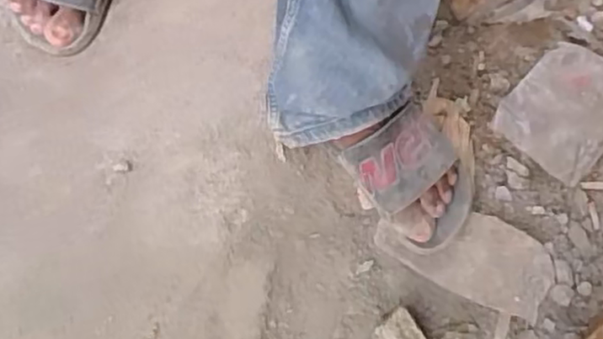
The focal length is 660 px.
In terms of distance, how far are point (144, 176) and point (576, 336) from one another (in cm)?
46.2

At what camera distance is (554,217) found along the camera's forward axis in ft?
2.293

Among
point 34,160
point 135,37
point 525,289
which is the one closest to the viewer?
point 525,289

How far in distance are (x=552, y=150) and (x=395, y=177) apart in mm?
223

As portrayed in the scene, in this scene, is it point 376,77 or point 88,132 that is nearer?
point 376,77

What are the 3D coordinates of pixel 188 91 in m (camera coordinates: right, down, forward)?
(-0.125, -0.087, 0.764)

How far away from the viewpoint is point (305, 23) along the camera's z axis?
0.623m

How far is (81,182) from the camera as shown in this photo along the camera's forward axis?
701 mm

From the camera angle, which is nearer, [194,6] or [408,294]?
[408,294]

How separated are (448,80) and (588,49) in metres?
0.179

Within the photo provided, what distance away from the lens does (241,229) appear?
26.73 inches

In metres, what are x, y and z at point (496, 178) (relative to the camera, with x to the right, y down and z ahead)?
(0.222, 0.011, 0.737)

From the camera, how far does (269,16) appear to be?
0.837m

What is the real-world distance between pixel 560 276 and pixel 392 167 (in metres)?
0.209

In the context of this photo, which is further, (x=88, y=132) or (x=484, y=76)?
(x=484, y=76)

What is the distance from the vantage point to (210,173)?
2.326 ft

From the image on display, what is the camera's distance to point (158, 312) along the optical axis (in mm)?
623

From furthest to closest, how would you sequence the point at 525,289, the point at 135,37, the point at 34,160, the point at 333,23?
1. the point at 135,37
2. the point at 34,160
3. the point at 525,289
4. the point at 333,23

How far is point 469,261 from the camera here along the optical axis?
0.660 meters

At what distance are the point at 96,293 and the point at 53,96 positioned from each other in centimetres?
24.7

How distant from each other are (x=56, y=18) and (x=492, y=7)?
0.527 meters

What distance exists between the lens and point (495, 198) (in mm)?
723

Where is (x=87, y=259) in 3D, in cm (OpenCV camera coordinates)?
(-20.2, 8.6, 65.3)
